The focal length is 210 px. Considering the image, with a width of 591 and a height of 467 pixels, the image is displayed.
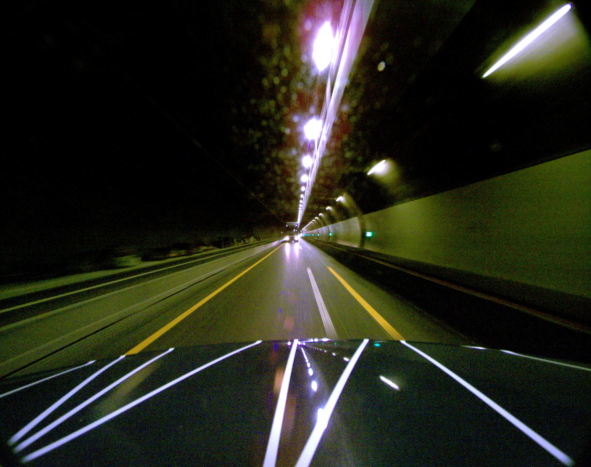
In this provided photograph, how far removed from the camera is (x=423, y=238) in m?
9.97

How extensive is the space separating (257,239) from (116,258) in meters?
39.7

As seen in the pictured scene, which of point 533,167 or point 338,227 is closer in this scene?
point 533,167

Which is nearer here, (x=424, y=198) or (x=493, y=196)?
(x=493, y=196)

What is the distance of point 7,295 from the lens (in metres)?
6.56

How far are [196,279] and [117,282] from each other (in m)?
3.88

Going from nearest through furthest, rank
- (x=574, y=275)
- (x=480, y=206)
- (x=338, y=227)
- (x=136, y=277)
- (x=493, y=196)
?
(x=574, y=275)
(x=493, y=196)
(x=480, y=206)
(x=136, y=277)
(x=338, y=227)

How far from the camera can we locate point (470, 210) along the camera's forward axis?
715cm

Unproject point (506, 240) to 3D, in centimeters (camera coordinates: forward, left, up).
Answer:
(597, -606, -14)

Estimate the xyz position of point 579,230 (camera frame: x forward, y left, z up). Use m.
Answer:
(4.46, -6.07, 0.12)

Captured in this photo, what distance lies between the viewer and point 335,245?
89.7 feet

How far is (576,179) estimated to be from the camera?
4340 millimetres

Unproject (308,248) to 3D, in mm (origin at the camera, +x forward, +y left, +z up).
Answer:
(23205, -1351, -1411)

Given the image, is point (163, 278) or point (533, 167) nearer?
point (533, 167)

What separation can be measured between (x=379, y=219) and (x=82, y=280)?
16510 mm

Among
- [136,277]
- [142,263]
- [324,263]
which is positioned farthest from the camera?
[142,263]

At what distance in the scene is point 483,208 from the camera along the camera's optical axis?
663 cm

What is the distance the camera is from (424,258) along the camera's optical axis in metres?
9.60

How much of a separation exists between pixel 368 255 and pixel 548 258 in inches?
375

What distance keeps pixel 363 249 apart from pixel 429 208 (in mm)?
9520

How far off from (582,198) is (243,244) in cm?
3531

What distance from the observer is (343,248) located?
20.5 metres

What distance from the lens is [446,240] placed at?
27.5ft
